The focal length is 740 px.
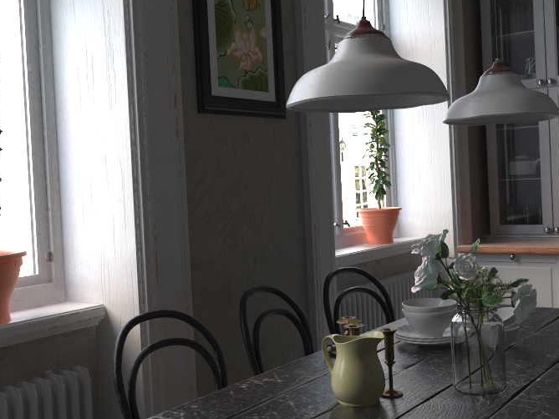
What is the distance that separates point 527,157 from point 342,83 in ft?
10.9

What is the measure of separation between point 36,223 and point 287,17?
1.31 metres

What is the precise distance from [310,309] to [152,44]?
1332mm

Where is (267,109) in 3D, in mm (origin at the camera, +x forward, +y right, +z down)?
(2914, -46, -394)

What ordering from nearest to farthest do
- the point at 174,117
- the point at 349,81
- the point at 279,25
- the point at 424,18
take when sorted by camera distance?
the point at 349,81 < the point at 174,117 < the point at 279,25 < the point at 424,18

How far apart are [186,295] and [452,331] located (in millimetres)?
992

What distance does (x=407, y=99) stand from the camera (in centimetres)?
184

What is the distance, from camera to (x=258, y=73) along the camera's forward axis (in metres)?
2.89

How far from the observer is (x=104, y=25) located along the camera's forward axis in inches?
94.4

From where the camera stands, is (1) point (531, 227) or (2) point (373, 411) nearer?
(2) point (373, 411)

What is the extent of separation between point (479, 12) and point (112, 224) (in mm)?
3304

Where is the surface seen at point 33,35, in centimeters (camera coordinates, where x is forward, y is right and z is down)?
(254, -84, -60)

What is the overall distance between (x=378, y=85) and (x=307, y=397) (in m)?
0.84

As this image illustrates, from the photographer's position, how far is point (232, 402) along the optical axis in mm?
1895

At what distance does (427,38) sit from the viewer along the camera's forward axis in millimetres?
4420

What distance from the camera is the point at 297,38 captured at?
3.11 meters

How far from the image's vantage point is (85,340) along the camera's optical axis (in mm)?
2480

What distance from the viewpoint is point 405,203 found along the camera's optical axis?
4.57 meters

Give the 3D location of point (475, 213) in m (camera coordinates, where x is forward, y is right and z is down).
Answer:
(4.69, 1.25, 0.02)

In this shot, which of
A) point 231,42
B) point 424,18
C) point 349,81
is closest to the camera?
point 349,81

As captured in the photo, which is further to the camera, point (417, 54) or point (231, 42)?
point (417, 54)

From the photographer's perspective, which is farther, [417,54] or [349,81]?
[417,54]

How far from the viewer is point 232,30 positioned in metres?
2.77
